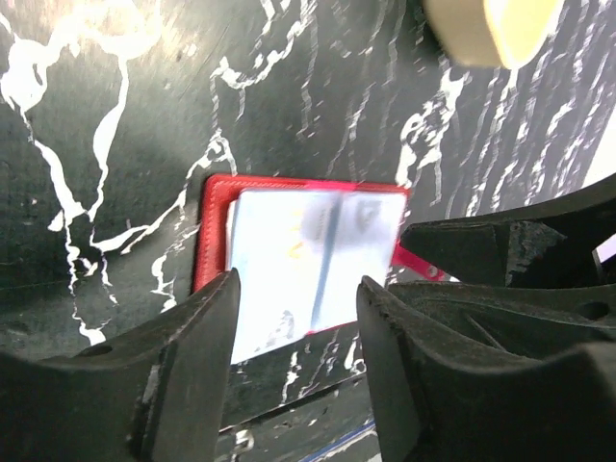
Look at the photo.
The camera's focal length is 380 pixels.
depth at pixel (228,160): 17.4 cm
range to pixel (152,57): 13.9 cm
nearer of pixel (51,410) and pixel (337,132): pixel (51,410)
lens-to-pixel (112,97) distance: 13.5 cm
